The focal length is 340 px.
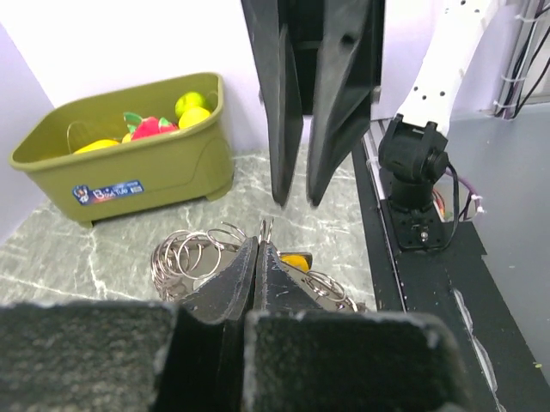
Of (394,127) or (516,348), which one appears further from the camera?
(394,127)

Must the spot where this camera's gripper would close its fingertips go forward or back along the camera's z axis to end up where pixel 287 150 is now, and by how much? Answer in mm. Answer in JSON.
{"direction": "forward", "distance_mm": 28}

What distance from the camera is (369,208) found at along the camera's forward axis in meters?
0.573

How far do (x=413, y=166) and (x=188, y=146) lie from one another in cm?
34.6

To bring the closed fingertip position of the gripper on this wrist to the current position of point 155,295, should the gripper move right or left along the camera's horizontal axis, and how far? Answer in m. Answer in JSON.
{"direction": "left", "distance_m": 0.173}

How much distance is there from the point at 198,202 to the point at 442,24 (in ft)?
1.606

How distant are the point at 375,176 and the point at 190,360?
0.626 metres

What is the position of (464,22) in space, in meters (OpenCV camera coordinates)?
(0.237, -0.231, 0.414)

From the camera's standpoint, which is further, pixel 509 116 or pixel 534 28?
pixel 509 116

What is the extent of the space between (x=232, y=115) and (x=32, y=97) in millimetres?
446

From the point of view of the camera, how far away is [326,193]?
0.618 meters

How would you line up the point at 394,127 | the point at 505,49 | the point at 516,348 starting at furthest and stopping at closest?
the point at 505,49
the point at 394,127
the point at 516,348

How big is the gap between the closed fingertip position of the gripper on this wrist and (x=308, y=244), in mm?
391

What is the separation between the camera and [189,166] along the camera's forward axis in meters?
0.581

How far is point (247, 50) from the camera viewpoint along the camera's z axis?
697 mm

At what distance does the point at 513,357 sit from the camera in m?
0.359

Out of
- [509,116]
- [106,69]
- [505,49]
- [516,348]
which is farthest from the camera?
[106,69]

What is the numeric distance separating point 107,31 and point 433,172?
26.92 inches

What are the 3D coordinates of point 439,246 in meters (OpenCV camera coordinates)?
(0.236, 0.055, 0.476)

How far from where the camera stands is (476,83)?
0.694 m

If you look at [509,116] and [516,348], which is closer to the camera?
[516,348]

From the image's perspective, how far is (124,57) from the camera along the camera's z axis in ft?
2.358

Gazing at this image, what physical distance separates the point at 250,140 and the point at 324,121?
0.690m

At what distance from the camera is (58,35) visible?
0.697 m

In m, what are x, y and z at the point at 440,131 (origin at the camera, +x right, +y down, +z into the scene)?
(0.218, -0.100, 0.438)

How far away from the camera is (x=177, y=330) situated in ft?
0.121

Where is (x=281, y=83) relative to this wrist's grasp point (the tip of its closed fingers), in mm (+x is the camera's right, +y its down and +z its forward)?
(10, -80, 18)
